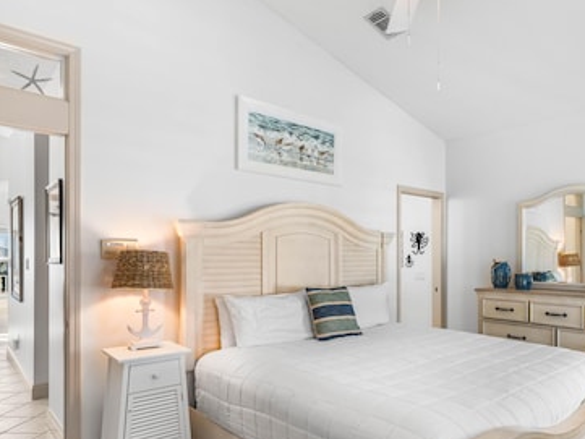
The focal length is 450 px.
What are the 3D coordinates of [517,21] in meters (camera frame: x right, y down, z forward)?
(1.58, -1.37, 3.10)

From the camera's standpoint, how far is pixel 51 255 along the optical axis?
3.71m

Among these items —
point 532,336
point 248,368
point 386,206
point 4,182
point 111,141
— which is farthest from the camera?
point 4,182

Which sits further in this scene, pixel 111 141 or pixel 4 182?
pixel 4 182

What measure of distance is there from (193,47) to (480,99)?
253 cm

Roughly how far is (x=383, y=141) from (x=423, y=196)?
34.2 inches

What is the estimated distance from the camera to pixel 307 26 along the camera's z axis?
394 cm

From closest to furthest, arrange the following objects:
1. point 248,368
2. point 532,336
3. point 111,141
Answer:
point 248,368 → point 111,141 → point 532,336

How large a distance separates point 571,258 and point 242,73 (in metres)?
3.24

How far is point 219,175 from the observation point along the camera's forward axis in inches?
137

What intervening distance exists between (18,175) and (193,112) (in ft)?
10.4

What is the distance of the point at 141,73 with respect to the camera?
3.17 meters

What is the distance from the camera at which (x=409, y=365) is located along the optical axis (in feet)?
7.40

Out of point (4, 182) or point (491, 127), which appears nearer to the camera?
point (491, 127)

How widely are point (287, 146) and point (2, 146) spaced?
7335 millimetres

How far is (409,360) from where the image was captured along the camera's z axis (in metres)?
2.35

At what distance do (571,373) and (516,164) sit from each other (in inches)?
112

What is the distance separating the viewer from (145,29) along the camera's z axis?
10.5ft

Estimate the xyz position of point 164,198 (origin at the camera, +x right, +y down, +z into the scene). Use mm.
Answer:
(-823, -124, 3206)

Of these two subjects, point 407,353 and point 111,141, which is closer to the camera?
point 407,353

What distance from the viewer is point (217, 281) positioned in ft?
10.7

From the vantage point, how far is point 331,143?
4125mm

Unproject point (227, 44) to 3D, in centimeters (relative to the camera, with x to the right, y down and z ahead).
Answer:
(-44, -127, 358)
